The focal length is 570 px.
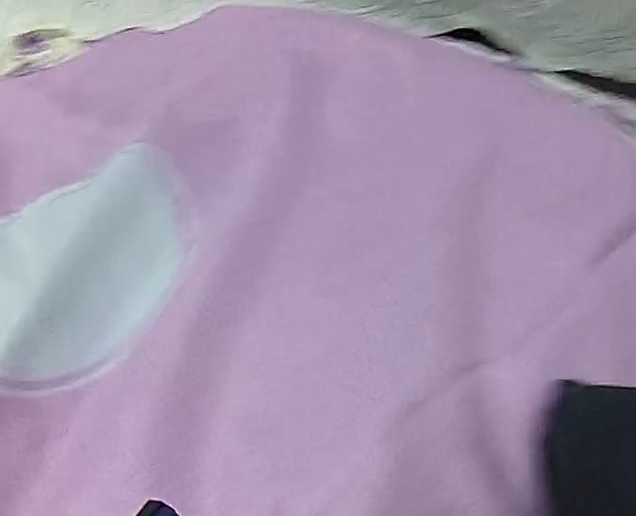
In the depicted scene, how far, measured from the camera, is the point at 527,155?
1.017 ft

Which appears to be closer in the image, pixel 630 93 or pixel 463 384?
pixel 463 384

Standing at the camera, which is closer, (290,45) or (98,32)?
(290,45)

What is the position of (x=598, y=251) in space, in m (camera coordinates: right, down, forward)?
(0.139, -0.007, 0.258)

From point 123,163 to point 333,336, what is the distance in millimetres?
159

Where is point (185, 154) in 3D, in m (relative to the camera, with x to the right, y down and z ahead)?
(-0.076, -0.059, 0.311)

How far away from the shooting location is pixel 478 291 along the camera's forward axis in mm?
232

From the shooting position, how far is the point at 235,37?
1.467 ft

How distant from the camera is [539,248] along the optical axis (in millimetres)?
255

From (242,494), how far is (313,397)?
0.044 m

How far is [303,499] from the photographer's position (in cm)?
16.2

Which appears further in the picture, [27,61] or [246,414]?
[27,61]

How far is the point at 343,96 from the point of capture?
0.353 m

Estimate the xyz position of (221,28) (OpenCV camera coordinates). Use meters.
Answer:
(-0.090, -0.203, 0.468)

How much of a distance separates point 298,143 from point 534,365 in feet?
0.585

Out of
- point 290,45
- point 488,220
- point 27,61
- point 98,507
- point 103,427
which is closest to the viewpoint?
point 98,507

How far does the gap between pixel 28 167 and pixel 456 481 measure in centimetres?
31.2

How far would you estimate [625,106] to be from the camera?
1.240 feet

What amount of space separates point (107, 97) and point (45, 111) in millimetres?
52

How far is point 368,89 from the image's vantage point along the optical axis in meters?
0.358

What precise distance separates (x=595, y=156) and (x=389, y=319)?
192 mm

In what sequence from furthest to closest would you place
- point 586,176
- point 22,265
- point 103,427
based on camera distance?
point 586,176
point 22,265
point 103,427

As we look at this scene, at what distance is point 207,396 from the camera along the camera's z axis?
7.60 inches
